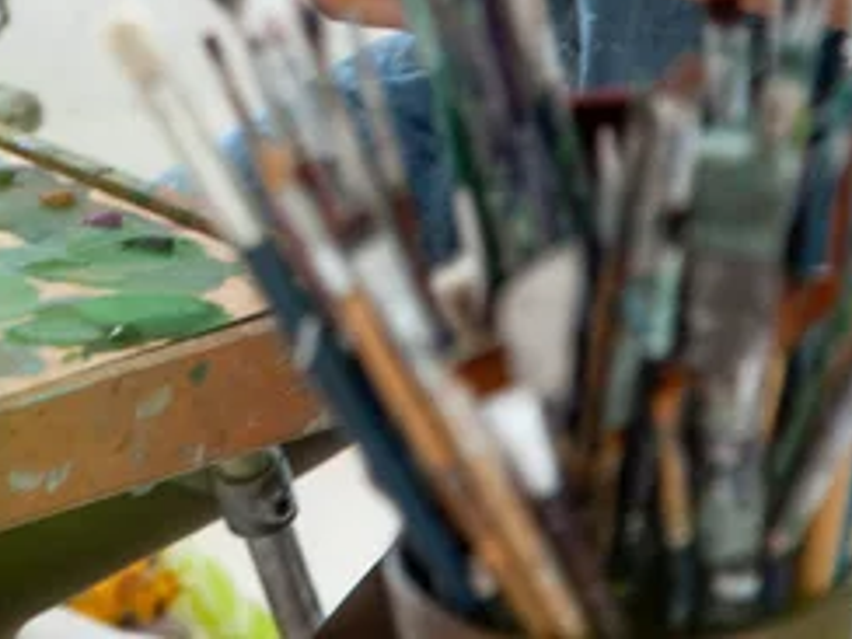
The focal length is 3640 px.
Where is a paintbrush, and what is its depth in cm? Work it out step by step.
Position in the image: (295, 309)
Edges: (127, 22), (469, 602)
Size in the image = sqrt((469 - 127)**2 + (602 - 22)**2) = 673 px
True size ~ 21.4 cm
Distance = focal length * true size / size in the image = 3640 * 21.4 / 673 = 115.7 cm
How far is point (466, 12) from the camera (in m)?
1.136
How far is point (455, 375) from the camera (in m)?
1.121
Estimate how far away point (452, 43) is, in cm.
114.2
